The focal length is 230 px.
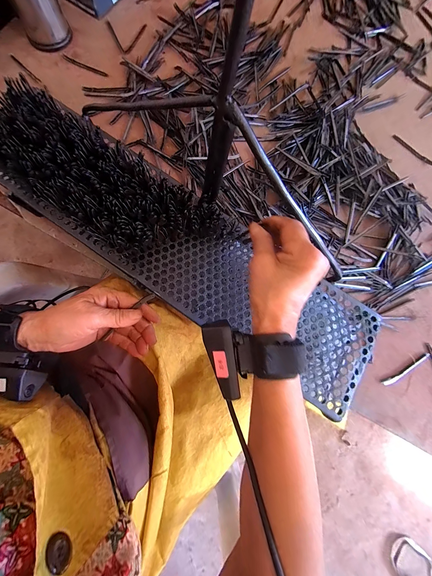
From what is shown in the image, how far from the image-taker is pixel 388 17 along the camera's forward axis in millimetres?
460

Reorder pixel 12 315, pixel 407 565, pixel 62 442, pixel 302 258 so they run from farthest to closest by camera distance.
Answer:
pixel 407 565
pixel 62 442
pixel 12 315
pixel 302 258

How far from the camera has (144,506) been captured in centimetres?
32.5

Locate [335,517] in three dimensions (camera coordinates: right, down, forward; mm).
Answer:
(397, 770, 936)

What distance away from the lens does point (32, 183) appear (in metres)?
0.23

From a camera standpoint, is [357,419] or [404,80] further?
[357,419]

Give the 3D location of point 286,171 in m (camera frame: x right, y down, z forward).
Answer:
(0.124, -0.216, 0.399)

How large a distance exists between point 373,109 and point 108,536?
77.0 centimetres

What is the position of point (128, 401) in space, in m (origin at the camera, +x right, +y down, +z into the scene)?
(-0.136, 0.165, 0.359)

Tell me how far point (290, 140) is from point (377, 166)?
0.16m

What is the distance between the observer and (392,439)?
101.8 centimetres

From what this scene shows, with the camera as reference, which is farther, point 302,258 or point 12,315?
point 12,315

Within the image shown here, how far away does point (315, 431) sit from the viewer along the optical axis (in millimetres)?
938

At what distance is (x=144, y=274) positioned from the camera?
28.3 centimetres

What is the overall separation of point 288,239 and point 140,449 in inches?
13.39

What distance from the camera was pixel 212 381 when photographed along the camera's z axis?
42.1 centimetres

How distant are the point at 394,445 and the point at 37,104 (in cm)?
143.8

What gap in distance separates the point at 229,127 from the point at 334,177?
0.32m

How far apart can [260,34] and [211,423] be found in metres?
0.76

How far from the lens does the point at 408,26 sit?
46.9cm

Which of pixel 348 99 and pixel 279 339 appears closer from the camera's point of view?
pixel 279 339

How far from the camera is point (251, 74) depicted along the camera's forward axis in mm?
415

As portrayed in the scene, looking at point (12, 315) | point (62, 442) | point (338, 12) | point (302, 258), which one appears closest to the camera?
point (302, 258)
